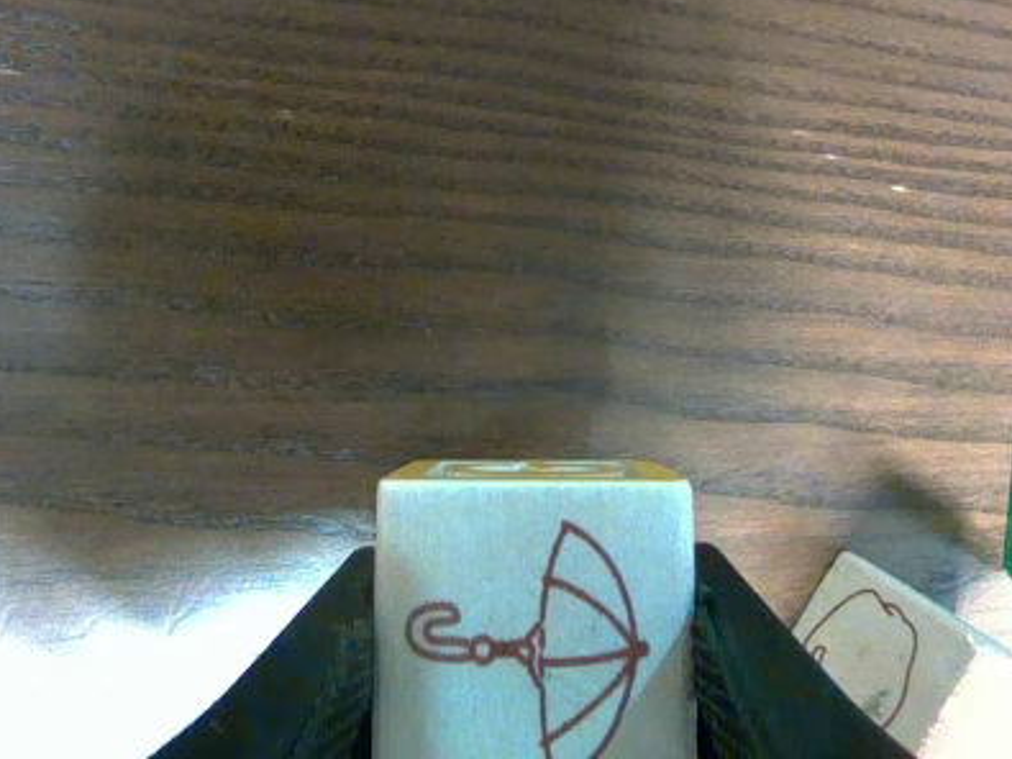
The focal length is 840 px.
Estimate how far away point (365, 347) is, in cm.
10.9
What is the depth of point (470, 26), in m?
0.108
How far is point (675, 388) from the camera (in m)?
0.122
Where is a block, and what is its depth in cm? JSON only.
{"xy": [531, 550], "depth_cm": 7.8}
